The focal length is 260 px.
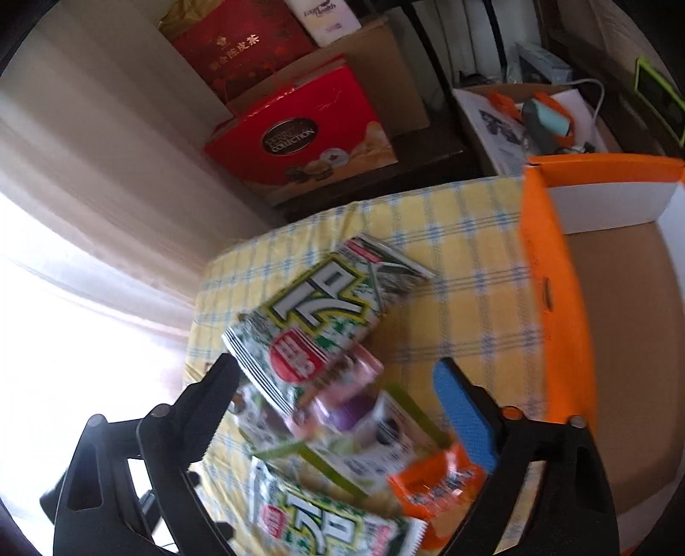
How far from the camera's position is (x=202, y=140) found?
43.5 centimetres

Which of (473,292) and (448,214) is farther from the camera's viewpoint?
(448,214)

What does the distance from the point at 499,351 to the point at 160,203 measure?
43.4 cm

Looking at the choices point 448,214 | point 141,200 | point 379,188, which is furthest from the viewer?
point 379,188

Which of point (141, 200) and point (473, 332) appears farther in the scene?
point (141, 200)

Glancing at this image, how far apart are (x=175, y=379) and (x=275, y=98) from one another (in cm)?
57.5

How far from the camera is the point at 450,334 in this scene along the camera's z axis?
0.166 meters

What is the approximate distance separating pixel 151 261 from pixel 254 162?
301 mm

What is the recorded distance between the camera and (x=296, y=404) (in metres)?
0.141

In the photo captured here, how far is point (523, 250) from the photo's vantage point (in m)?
0.156

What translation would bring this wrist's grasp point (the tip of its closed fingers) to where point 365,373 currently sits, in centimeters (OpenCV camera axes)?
(1.7, 1.9, 2.8)

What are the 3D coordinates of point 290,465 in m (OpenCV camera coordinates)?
(-0.037, 0.148, 0.176)

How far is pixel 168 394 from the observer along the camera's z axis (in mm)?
440

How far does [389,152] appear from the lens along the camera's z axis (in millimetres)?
464

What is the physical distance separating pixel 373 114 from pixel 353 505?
0.520 metres

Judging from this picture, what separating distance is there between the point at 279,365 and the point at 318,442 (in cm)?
5.5

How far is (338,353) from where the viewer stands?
0.150 m

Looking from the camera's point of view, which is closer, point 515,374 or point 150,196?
point 515,374

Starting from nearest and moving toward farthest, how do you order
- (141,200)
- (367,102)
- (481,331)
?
1. (481,331)
2. (141,200)
3. (367,102)

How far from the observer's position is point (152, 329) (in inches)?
15.04

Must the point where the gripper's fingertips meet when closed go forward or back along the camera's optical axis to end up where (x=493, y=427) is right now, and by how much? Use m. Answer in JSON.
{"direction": "back", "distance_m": 0.068}

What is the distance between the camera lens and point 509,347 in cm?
14.2

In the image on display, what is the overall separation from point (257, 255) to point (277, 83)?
0.361 m

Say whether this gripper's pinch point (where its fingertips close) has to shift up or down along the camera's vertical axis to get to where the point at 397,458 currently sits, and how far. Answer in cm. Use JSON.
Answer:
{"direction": "down", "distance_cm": 6.2}

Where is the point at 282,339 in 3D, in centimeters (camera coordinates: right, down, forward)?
(-3.4, 3.5, 16.3)

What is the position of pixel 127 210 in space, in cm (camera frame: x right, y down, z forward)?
(-28.2, -10.0, 26.4)

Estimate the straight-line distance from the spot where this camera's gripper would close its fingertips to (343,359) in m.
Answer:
0.039
